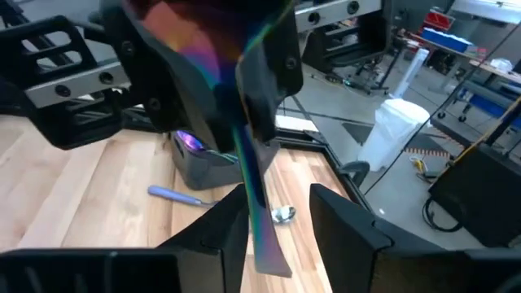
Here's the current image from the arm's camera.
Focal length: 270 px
The TCP reaches the lilac handle after a tool-frame translation of 0.172m to the left, 0.182m down and 0.308m forward.
In this camera frame, the fingers aim at the silver spoon seen at (282,214) once they move down.
Along where the gripper points, the separation between its tips and the silver spoon seen at (282,214) is 0.330m.
